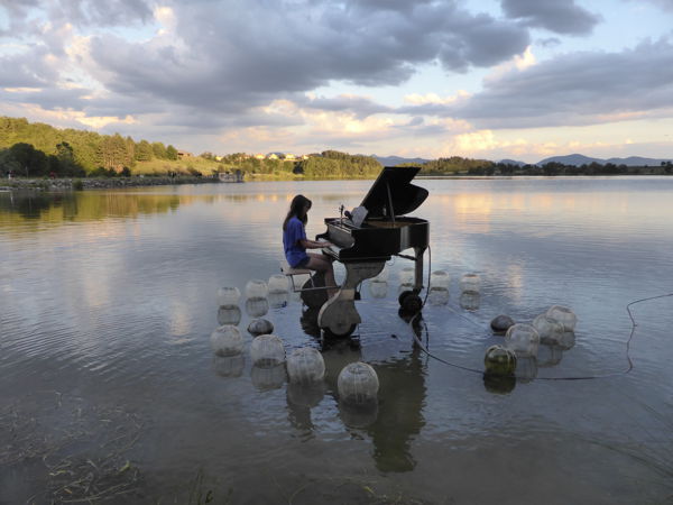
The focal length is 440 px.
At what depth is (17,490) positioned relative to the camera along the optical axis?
12.3ft

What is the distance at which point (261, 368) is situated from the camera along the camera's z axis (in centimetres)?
609

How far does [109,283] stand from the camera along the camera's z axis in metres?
10.7

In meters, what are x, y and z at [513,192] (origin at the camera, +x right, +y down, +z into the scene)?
(21.79, -7.40, 54.88)

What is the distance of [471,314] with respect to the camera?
27.4 feet

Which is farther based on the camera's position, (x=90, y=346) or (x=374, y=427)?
(x=90, y=346)

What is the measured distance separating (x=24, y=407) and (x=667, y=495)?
644 centimetres

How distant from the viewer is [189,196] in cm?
5212

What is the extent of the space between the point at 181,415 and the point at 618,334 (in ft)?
22.1

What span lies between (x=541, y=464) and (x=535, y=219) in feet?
76.5

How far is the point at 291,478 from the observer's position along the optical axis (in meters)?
3.90

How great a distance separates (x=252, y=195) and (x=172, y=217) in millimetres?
30046

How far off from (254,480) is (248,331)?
376 centimetres

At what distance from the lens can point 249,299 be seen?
30.2ft

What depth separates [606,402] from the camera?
5172 mm

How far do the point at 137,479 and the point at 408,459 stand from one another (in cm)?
243

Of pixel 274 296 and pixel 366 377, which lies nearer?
pixel 366 377

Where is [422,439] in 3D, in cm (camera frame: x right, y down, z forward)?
(87, 188, 448)

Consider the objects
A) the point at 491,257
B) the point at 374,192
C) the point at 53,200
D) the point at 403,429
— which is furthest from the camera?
the point at 53,200

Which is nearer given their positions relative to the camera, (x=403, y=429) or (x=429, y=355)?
(x=403, y=429)

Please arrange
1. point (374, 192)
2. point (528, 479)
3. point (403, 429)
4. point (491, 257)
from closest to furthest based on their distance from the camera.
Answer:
point (528, 479) → point (403, 429) → point (374, 192) → point (491, 257)

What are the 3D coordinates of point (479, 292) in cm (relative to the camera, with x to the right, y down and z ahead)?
(310, 86, 964)

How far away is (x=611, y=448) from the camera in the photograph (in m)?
4.32
